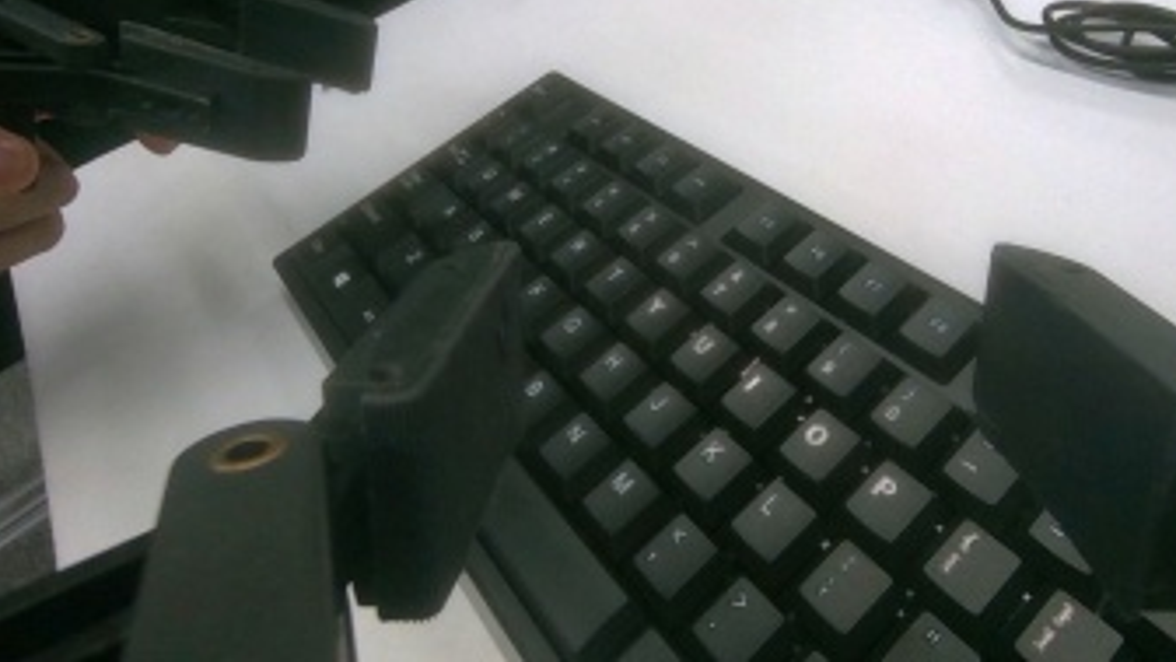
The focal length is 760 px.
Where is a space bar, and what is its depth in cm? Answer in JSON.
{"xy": [575, 600], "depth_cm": 15.4}
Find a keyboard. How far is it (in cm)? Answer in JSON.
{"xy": [761, 506], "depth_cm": 15.7}
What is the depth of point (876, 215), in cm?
23.8
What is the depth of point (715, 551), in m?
0.153
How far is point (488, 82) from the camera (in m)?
0.348
